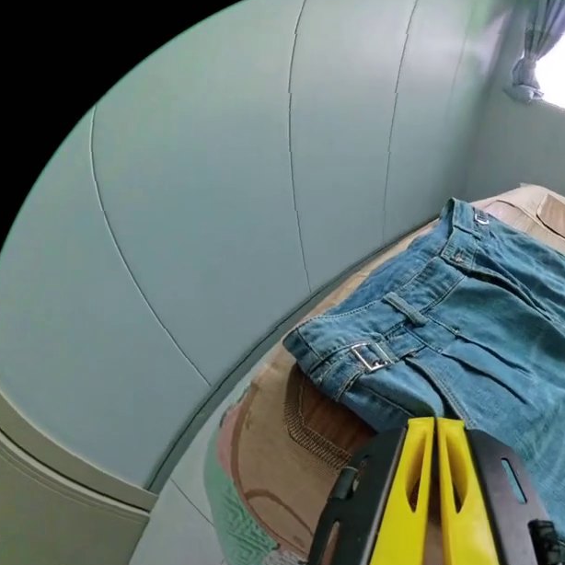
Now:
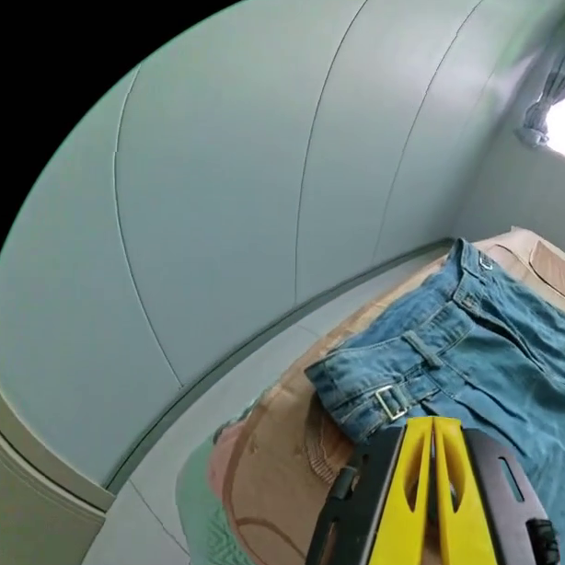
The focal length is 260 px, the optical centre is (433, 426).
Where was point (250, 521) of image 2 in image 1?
[256, 493]
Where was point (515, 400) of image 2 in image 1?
[517, 352]
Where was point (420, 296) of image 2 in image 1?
[405, 259]
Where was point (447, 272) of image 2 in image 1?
[437, 232]
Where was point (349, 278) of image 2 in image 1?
[361, 259]
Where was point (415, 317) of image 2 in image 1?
[397, 278]
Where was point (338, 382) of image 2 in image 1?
[312, 344]
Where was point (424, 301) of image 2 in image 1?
[408, 262]
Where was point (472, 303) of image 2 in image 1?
[463, 258]
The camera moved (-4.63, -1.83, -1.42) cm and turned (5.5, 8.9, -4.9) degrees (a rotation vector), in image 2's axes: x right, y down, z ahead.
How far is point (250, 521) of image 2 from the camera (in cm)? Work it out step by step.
In image 1: (256, 493)
Lens distortion: too large to triangulate
Depth ≈ 19.5 cm
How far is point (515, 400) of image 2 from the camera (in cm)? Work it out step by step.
In image 1: (517, 352)
Lens distortion: small
Without the rotation = (517, 352) rotated by (-5.5, -8.9, 4.9) degrees = (478, 386)
Disparity in x = 478 - 515 = -37 px
Pixels from centre = 478 - 433 = 45 px
Depth = (focal length × move right - pixels from centre × move ahead) / disparity = (260 × (-4.63) - 45 × (-1.42)) / (-37) = (-1203.8 - (-63.9)) / (-37) = -1139.9 / (-37) = 30.8 cm
